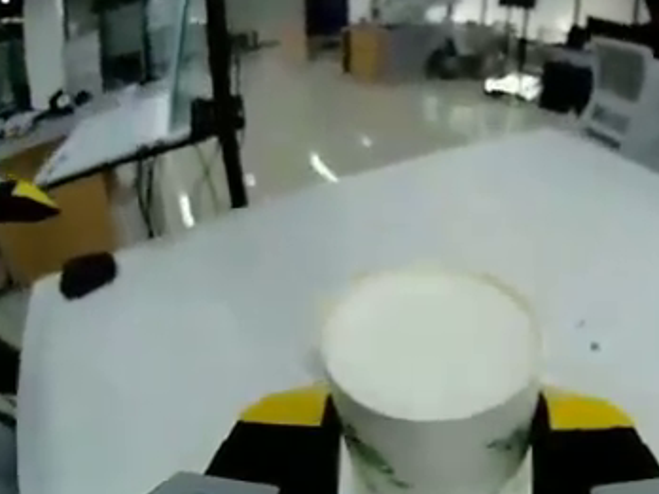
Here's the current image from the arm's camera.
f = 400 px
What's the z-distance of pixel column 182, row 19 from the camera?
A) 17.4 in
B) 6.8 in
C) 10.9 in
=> A)
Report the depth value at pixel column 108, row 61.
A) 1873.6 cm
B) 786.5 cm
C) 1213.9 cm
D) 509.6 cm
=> D)
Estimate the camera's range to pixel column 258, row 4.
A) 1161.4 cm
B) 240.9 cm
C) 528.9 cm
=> C)
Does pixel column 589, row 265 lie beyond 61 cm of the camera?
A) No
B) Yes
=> A)
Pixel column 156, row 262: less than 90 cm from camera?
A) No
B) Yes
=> B)
